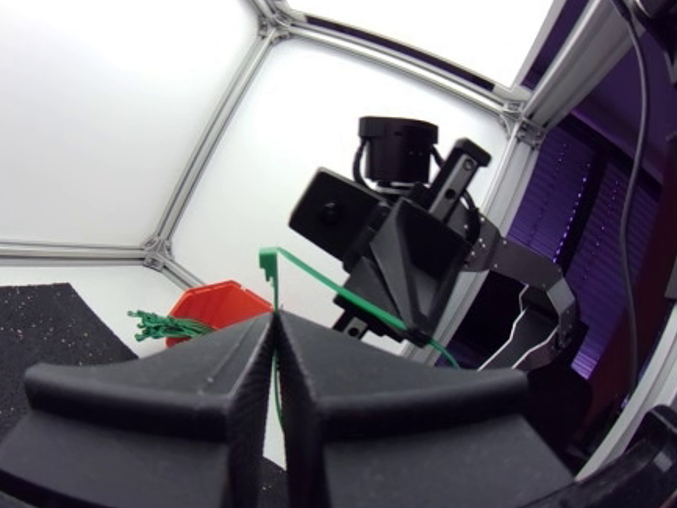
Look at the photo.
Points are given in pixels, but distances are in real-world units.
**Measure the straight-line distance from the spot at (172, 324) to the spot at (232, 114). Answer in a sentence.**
The distance of the spot at (172, 324) from the spot at (232, 114) is about 62.5 centimeters.

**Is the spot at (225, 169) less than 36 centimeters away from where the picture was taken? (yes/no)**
no

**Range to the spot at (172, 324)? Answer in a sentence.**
The spot at (172, 324) has a depth from the camera of 49.3 centimeters.

